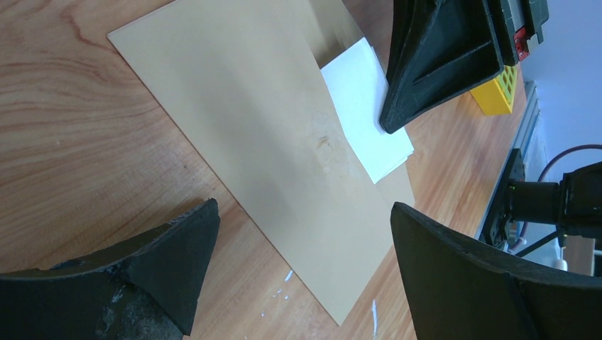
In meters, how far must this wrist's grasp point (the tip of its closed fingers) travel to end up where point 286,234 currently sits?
0.04

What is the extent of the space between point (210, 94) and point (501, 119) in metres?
0.48

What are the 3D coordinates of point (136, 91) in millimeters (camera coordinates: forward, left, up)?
(130, 73, 35)

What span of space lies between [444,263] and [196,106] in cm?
12.5

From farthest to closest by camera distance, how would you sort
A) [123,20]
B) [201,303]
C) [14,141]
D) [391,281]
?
[391,281] → [201,303] → [123,20] → [14,141]

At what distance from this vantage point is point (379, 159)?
0.761 ft

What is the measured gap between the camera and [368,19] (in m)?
0.24

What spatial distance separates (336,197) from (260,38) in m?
0.11

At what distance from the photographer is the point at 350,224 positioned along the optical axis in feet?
0.74

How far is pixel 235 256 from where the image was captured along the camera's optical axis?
0.16 meters

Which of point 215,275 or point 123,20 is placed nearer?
point 123,20

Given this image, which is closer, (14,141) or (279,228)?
(14,141)

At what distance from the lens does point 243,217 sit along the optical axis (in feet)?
0.55

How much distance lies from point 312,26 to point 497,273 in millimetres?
179

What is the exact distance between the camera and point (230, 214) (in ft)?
0.53

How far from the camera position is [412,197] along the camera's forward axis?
290mm

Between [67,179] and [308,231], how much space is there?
0.13m

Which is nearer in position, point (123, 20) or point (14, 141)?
point (14, 141)

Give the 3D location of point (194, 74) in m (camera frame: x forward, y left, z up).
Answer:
(0.146, 0.054, 0.047)

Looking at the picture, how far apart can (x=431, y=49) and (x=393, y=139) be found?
6.8 cm

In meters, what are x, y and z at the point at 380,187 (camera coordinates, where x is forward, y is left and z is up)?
(0.253, -0.061, -0.012)

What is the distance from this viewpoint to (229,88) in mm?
159

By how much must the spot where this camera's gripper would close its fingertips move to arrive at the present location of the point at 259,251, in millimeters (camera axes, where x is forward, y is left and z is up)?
(24, 25, -27)

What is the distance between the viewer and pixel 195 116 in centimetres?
14.7

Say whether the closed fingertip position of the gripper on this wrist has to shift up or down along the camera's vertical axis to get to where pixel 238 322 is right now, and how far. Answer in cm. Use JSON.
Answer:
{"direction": "down", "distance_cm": 6.4}

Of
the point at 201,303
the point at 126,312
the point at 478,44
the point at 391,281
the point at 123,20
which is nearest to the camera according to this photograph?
the point at 126,312

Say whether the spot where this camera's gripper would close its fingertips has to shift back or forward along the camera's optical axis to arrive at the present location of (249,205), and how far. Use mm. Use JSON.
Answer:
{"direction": "forward", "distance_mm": 18}
